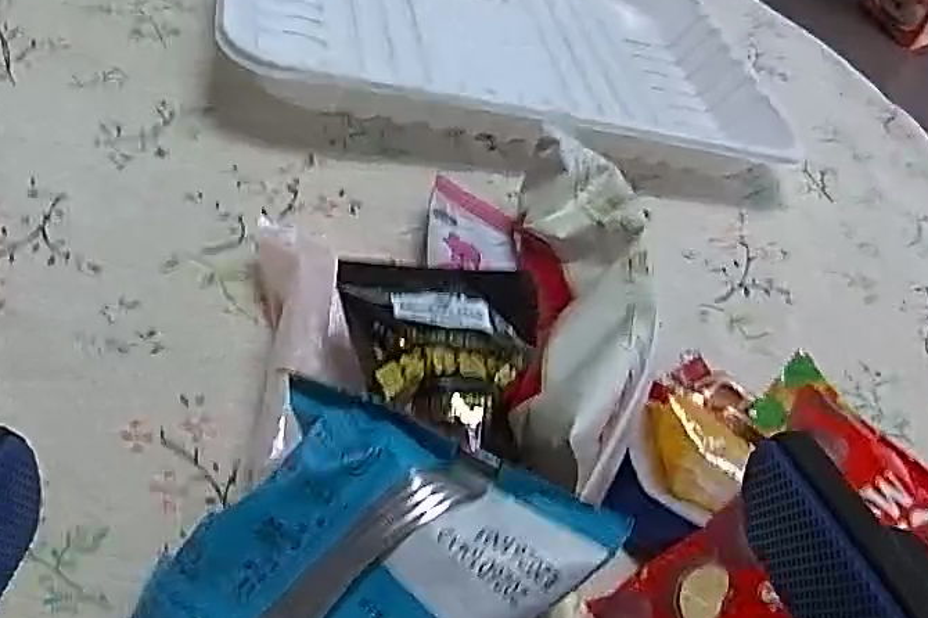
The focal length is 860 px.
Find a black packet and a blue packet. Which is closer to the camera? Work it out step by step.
Black packet: pixel (438, 347), depth: about 21.2 cm
Blue packet: pixel (362, 596), depth: about 14.6 cm
Comparison: 14.6 < 21.2
Closer: blue packet
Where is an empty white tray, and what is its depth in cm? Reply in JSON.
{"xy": [486, 28], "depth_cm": 42.2}
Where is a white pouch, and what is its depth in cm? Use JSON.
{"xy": [604, 333], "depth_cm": 21.8}
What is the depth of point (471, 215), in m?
0.300
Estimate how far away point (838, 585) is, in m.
0.078
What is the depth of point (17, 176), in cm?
26.8
